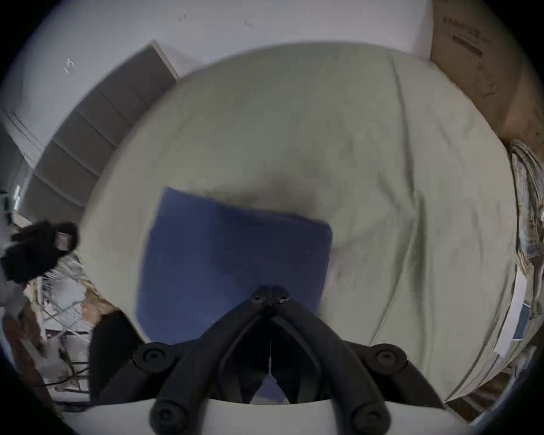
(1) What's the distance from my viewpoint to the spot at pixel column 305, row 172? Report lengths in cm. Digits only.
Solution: 19.6
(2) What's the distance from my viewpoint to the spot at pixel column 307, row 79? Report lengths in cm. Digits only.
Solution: 28.5
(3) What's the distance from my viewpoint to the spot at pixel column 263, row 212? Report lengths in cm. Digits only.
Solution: 18.9
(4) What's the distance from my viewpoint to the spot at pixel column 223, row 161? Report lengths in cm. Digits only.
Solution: 23.8
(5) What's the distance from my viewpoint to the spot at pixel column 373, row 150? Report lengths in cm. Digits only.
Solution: 18.5
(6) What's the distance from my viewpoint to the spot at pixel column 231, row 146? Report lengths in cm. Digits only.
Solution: 24.8
